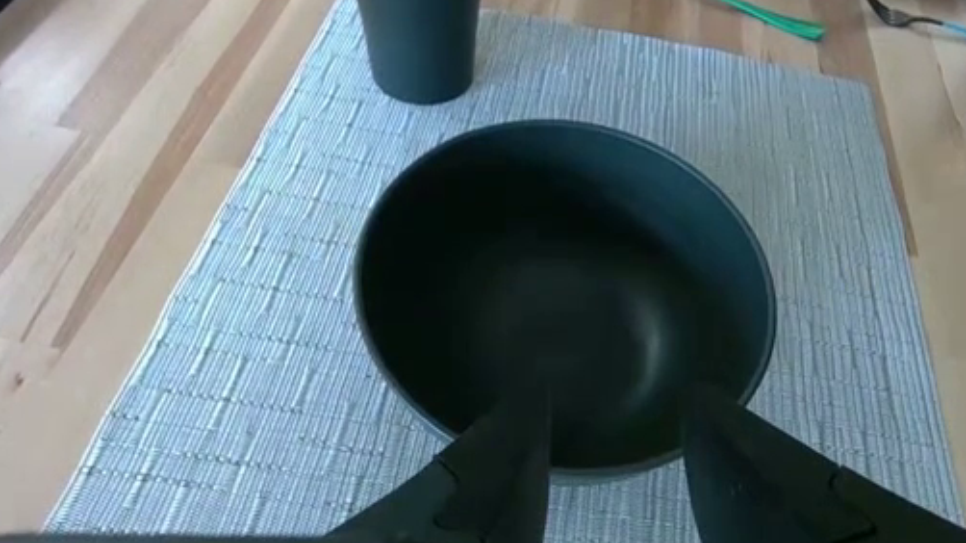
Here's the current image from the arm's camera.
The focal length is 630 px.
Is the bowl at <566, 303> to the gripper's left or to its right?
left
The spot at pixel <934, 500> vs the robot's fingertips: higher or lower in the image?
lower
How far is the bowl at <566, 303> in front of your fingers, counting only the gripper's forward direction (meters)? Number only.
0.18
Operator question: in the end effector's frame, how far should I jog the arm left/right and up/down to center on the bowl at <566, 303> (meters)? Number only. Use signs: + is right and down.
[-0.01, 0.04]
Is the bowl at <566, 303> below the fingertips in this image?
no
